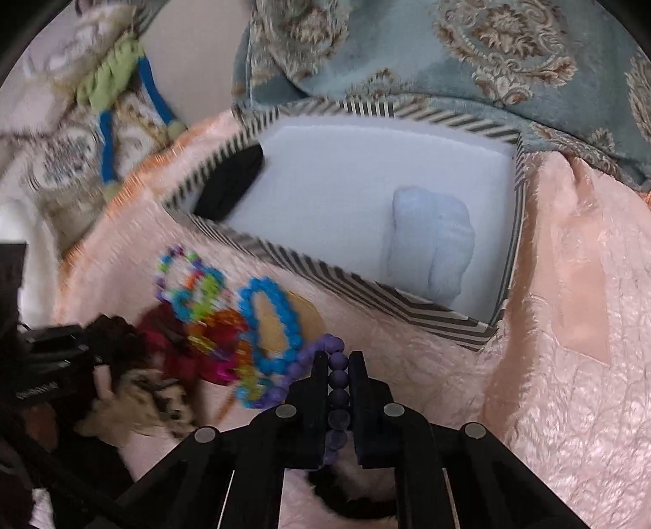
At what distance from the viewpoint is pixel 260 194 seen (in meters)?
0.262

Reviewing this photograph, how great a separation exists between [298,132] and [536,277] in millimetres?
334

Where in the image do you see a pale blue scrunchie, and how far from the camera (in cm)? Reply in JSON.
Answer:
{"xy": [431, 243], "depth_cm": 12.9}

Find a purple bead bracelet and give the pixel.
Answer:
(338, 379)

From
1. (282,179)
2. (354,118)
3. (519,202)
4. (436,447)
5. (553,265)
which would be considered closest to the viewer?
(436,447)

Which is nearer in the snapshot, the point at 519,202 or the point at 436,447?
the point at 436,447

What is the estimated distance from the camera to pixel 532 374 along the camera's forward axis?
8.4cm

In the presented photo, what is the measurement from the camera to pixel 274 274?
0.192m

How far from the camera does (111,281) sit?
24.4 cm

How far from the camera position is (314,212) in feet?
0.728

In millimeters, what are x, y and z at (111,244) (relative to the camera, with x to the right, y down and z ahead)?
(-349, -45, 324)

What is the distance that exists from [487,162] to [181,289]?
315 mm

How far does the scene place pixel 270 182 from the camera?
0.273m

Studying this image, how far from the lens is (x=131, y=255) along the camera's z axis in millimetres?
263

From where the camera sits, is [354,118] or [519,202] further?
[354,118]

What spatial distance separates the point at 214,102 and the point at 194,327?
0.653m

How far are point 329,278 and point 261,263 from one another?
0.239 feet

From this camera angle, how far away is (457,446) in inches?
2.24

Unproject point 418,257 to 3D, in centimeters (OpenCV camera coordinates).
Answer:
(4.7, -0.4, 12.7)
